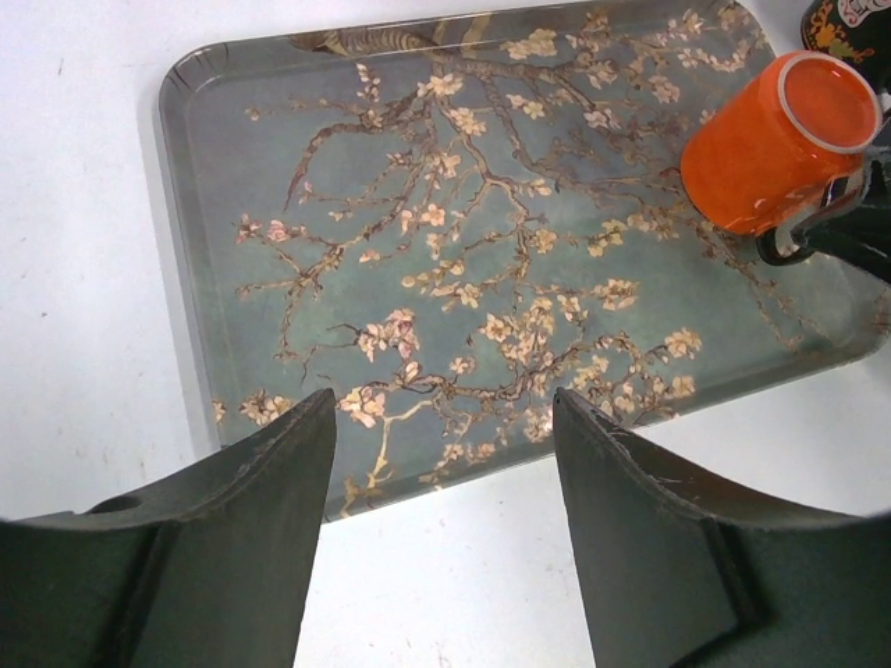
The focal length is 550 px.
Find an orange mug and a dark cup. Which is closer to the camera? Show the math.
Orange mug: at (797, 132), depth ≈ 30.7 cm
Dark cup: at (842, 28), depth ≈ 41.9 cm
Comparison: 30.7 < 41.9
Closer to the camera: orange mug
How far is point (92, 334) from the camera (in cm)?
30.7
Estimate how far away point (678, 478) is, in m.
0.087
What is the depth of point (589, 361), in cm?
34.4
